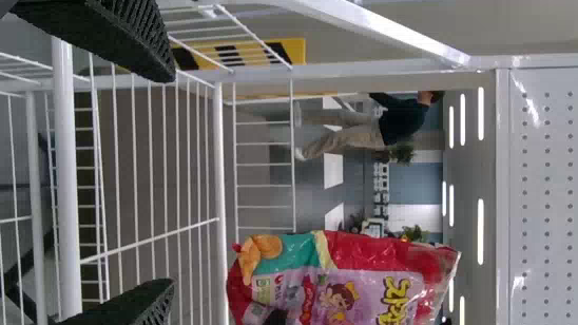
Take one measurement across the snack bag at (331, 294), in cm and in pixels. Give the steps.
Real size ~ 20.8 cm
Edges: (227, 285), (440, 304)
Size in the image = sqrt((440 - 227)**2 + (304 - 285)**2) = 214 px
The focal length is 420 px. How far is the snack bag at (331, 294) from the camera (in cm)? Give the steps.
Distance = focal length * real size / size in the image = 420 * 20.8 / 214 = 40.8 cm
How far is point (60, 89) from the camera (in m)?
0.28
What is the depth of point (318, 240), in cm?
40.1
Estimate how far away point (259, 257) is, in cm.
38.9
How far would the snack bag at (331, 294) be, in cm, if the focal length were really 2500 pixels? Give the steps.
Distance = focal length * real size / size in the image = 2500 * 20.8 / 214 = 243.0 cm
